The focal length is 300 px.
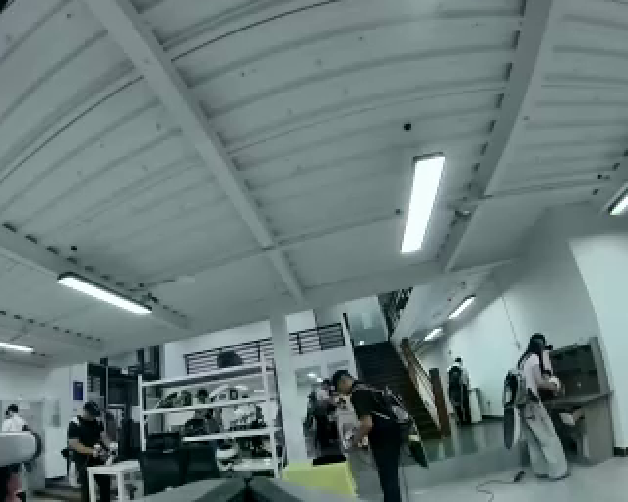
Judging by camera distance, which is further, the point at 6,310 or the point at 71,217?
the point at 6,310

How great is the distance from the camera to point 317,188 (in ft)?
9.02

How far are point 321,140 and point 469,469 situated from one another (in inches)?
160.60

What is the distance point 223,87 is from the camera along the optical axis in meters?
1.77

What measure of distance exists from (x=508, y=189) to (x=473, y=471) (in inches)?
132.87

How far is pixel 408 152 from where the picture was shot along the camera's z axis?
259.0cm

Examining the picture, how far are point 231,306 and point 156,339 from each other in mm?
1634

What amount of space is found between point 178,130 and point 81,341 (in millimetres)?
4682

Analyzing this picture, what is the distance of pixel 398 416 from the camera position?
2.64 meters

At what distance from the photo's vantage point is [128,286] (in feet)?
10.86

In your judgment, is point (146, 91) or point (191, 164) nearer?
point (146, 91)

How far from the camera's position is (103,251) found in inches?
103.66

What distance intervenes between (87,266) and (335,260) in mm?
3003

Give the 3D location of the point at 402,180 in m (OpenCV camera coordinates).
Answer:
(0.818, -0.667, 2.878)

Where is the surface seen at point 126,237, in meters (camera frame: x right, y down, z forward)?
(-1.774, -0.215, 2.587)

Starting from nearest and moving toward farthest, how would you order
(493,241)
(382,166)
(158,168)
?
(158,168) < (382,166) < (493,241)

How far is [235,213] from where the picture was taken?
2.76 m

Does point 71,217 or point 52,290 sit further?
point 52,290

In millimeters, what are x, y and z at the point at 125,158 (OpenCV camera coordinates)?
(-1302, -736, 1927)

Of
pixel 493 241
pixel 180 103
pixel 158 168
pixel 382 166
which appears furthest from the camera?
pixel 493 241

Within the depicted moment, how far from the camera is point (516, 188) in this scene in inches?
126.44

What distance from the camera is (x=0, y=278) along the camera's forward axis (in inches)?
91.66

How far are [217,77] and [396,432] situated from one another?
3183mm
